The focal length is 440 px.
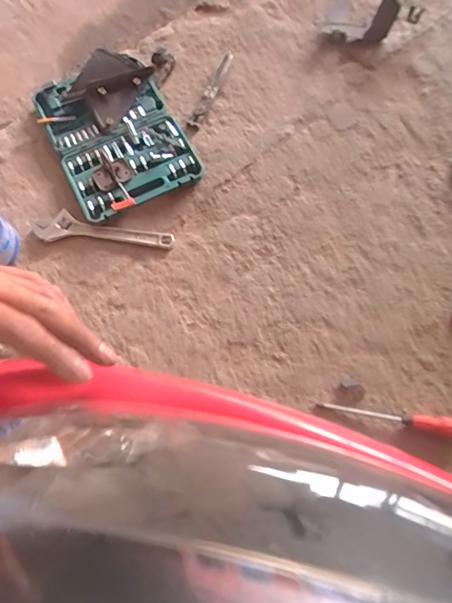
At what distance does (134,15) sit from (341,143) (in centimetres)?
66.7

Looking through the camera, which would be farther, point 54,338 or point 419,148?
point 419,148

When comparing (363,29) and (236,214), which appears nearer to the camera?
(236,214)

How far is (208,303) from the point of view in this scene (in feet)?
2.929

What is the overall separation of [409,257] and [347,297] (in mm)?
175

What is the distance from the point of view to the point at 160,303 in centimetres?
89.2

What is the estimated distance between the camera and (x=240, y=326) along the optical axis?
87.9 centimetres

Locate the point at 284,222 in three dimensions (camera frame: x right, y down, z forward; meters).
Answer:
(0.129, -0.172, 0.964)

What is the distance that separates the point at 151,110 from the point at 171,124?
0.057 meters

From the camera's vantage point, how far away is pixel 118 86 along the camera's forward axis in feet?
3.302

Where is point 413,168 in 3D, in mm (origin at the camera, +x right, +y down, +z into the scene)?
(453, -321, 1062)

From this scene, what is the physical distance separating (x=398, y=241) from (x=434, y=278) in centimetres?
10.9

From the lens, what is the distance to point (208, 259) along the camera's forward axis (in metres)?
0.930

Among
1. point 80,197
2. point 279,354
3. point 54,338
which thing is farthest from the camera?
point 80,197

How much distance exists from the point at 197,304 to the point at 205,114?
471 mm

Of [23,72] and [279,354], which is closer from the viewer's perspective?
[279,354]

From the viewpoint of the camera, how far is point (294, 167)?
3.312ft

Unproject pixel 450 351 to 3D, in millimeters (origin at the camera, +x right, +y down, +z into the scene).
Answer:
(442, 99, 867)

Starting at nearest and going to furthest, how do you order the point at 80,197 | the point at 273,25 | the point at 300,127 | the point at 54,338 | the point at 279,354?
the point at 54,338 → the point at 279,354 → the point at 80,197 → the point at 300,127 → the point at 273,25

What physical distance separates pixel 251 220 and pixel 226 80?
0.416 metres

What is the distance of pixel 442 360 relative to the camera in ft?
2.833

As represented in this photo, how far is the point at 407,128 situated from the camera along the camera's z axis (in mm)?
1081

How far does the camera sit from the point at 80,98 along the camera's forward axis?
3.332ft
